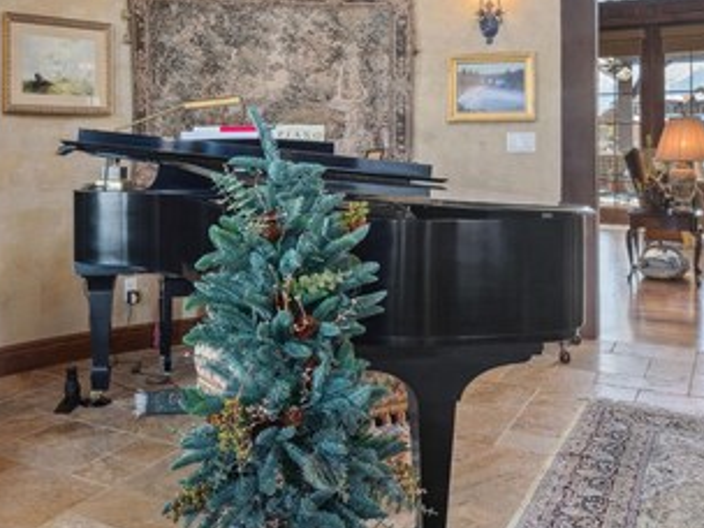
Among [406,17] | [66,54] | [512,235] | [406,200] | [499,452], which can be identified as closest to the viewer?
[512,235]

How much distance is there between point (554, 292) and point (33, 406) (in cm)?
264

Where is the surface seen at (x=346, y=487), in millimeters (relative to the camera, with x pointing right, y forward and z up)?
(-20, 1645, -455)

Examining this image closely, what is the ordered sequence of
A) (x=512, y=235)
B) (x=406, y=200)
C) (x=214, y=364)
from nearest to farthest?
(x=214, y=364)
(x=512, y=235)
(x=406, y=200)

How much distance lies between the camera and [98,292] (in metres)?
3.61

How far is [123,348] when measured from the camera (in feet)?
15.1

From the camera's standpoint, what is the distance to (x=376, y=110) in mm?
4971

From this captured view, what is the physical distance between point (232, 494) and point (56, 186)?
10.1ft

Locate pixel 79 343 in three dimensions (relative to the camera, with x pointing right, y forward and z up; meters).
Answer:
(-1.62, 4.43, -0.47)

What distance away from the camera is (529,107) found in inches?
191

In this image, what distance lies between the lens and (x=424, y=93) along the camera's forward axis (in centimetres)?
502

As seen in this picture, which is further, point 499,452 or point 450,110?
point 450,110

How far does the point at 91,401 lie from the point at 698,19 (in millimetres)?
9953

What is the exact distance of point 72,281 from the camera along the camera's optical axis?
4.35 m

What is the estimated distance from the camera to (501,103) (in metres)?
4.90

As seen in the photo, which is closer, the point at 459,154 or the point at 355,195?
the point at 355,195

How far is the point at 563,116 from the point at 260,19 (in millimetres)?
2023

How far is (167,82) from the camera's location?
4.50 m

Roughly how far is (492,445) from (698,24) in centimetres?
931

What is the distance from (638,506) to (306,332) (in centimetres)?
173

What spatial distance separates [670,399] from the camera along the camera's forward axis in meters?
3.96

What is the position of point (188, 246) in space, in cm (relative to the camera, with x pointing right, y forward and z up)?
(-64, 289, 7)

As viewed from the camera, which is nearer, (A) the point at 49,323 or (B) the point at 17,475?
(B) the point at 17,475
